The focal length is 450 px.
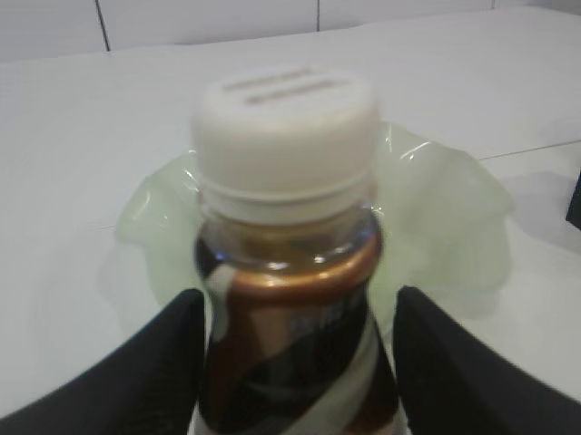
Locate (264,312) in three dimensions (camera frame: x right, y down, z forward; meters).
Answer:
(-0.005, 0.020, 0.079)

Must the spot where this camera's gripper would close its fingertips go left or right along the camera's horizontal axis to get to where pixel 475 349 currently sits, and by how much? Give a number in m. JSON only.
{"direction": "right", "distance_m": 0.033}

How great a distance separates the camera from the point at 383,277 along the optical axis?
0.910 ft

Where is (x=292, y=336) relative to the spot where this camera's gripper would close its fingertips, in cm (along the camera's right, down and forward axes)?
(-0.2, -0.7, -3.8)

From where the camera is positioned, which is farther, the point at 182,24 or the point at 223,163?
the point at 182,24

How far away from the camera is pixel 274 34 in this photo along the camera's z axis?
884 mm

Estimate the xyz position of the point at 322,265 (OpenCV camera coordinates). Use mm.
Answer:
(6, 11, 78)

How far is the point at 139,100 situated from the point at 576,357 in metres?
0.542

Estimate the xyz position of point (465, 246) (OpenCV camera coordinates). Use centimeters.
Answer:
(9.6, 2.4, 24.8)

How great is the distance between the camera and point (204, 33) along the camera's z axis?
33.40 inches

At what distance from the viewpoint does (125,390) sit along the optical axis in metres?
0.073

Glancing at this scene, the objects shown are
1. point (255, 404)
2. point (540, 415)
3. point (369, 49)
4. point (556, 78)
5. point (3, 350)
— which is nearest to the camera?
point (540, 415)

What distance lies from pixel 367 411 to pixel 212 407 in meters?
0.034

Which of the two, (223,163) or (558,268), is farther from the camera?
(558,268)

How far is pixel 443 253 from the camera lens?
26.9 centimetres

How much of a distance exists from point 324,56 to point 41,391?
627mm

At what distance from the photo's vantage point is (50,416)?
65mm

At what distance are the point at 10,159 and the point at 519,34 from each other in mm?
789

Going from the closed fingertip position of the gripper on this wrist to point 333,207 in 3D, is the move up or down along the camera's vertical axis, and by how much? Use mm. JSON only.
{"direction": "up", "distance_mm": 31}

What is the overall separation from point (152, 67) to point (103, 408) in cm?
71.8

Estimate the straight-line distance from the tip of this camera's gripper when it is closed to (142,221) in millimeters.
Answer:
167

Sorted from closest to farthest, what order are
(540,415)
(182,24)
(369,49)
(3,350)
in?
(540,415)
(3,350)
(369,49)
(182,24)

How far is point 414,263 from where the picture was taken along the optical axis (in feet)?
0.932

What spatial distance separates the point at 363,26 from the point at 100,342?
81.9 cm

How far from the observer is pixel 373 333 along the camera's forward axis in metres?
0.098

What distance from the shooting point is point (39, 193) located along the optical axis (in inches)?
15.48

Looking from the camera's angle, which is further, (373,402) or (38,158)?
(38,158)
